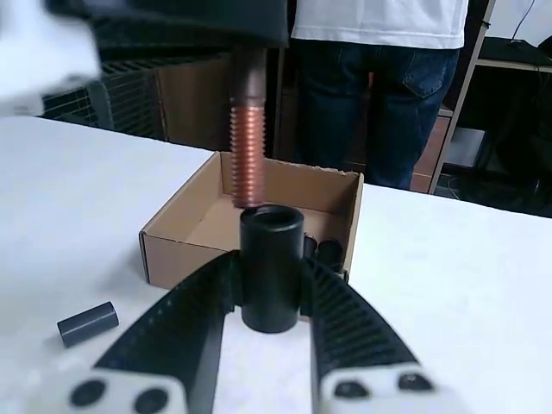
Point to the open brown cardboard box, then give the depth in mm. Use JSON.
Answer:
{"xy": [186, 250], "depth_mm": 280}

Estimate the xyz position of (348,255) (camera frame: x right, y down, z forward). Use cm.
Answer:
(4.5, 3.4, 27.1)

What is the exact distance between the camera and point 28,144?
20.26 inches

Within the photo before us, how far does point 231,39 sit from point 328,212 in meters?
0.33

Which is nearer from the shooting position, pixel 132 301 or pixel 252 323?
pixel 252 323

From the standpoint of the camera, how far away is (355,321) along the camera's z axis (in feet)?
0.32

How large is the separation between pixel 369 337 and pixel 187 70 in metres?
1.24

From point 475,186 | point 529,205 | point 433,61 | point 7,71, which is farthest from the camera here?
point 475,186

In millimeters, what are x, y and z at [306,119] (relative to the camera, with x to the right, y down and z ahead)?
(52, -199, 881)

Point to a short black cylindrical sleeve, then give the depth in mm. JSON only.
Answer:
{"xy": [272, 245], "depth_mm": 115}

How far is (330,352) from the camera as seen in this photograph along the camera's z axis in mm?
86

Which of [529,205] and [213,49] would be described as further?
[529,205]

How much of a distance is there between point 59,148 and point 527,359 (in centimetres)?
55.2

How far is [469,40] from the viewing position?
3.296 feet

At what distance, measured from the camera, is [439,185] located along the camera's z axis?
1.98 metres

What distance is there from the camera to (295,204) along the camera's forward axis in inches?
16.42

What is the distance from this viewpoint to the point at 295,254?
120mm

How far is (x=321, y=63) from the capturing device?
2.604 ft

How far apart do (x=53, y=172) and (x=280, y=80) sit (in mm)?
847
